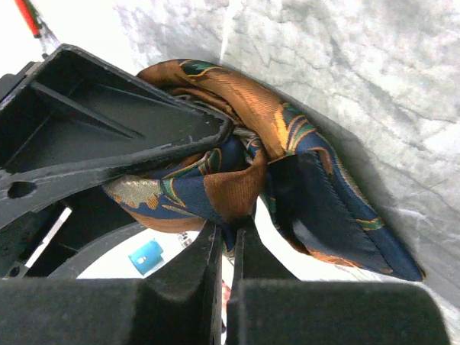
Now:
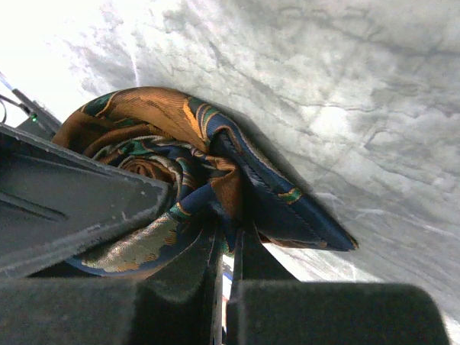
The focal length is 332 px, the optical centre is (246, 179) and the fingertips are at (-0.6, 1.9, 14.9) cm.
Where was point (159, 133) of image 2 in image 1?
[234, 118]
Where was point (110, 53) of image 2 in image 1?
[198, 34]
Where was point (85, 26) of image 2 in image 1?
[179, 4]
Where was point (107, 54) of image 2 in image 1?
[194, 35]
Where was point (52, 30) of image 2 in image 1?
[135, 3]
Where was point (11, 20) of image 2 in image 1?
out of view
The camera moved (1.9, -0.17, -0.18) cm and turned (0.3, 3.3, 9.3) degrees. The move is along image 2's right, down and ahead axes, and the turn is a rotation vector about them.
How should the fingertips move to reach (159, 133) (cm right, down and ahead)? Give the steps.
In image 1: (234, 118)
Lens distortion: small
With the camera's turn undone = (234, 118) rotated by (-0.3, -3.3, -9.3) degrees = (205, 124)
Disparity in x = 205 - 159 = 46 px
Pixels from centre = 205 - 246 = -41 px
Depth = (focal length * move right - pixels from centre * move ahead) / disparity = (332 * 1.9 - (-41) * (-0.18)) / 46 = (630.8 - 7.38) / 46 = 623.42 / 46 = 13.6 cm
Right of the camera = (x - centre x) * depth / focal length = (159 - 246) * 13.6 / 332 = -3.6 cm
Down from the camera = (y - centre y) * depth / focal length = (133 - 179) * 13.6 / 332 = -1.9 cm
From the fingertips = (right, down, depth) - fingertips = (-3.6, -1.9, 13.6) - (-0.6, 1.9, 14.9) = (-3.0, -3.8, -1.3) cm
If I closed now, would that point be between the fingertips? no
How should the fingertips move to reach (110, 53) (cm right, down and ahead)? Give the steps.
In image 1: (198, 34)
Lens distortion: small
With the camera's turn undone = (198, 34) rotated by (-0.3, -3.3, -9.3) degrees = (155, 46)
Disparity in x = 155 - 110 = 45 px
Pixels from centre = 155 - 246 = -91 px
Depth = (focal length * move right - pixels from centre * move ahead) / disparity = (332 * 1.9 - (-91) * (-0.18)) / 45 = (630.8 - 16.38) / 45 = 614.42 / 45 = 13.7 cm
Right of the camera = (x - centre x) * depth / focal length = (110 - 246) * 13.7 / 332 = -5.6 cm
Down from the camera = (y - centre y) * depth / focal length = (53 - 179) * 13.7 / 332 = -5.2 cm
From the fingertips = (right, down, depth) - fingertips = (-5.6, -5.2, 13.7) - (-0.6, 1.9, 14.9) = (-5.0, -7.1, -1.2) cm
If I closed now, would that point be between the fingertips? no
